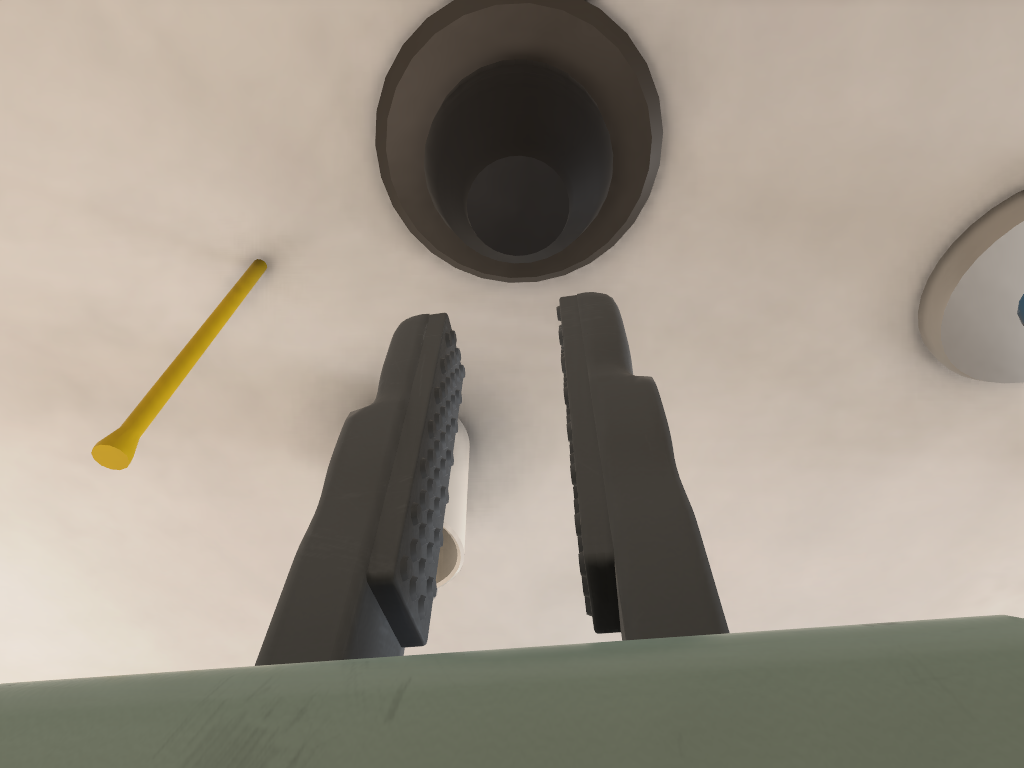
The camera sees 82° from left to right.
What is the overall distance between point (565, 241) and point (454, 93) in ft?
0.200

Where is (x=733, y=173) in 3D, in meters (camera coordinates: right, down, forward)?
(0.088, -0.083, 0.234)

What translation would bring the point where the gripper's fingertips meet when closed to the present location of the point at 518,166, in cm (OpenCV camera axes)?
(0.2, -4.4, 4.3)

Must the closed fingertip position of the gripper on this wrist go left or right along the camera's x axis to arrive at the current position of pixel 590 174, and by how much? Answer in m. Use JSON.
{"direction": "right", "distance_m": 0.026}

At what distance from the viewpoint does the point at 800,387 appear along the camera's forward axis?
11.76 inches

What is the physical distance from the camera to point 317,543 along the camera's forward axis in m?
0.072

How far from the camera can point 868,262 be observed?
25.7 centimetres

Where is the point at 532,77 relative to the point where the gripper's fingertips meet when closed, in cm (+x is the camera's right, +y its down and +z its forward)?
(0.7, -7.8, 5.6)

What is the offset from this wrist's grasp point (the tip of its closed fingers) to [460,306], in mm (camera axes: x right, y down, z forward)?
(-23, -15, 139)

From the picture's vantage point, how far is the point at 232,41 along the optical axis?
0.208 metres

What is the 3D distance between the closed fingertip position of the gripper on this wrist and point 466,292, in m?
0.138

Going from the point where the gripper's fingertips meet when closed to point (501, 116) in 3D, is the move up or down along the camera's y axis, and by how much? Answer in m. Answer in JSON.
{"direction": "up", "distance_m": 0.061}

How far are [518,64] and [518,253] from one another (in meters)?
0.062

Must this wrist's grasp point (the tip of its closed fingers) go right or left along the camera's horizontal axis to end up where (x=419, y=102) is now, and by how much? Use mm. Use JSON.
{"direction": "left", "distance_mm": 33}

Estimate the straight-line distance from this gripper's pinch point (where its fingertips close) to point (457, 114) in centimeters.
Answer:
8.9

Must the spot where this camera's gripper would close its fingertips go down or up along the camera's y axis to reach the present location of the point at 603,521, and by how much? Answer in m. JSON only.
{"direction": "down", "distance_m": 0.037}

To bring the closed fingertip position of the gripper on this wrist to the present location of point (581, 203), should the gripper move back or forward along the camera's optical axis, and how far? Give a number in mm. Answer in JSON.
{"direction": "forward", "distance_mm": 60}

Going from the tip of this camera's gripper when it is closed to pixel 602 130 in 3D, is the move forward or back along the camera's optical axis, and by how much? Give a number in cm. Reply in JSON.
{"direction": "forward", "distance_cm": 6.6}

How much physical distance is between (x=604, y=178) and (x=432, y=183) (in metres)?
0.059

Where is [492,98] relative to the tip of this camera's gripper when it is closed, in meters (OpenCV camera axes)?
(-0.006, -0.069, 0.051)
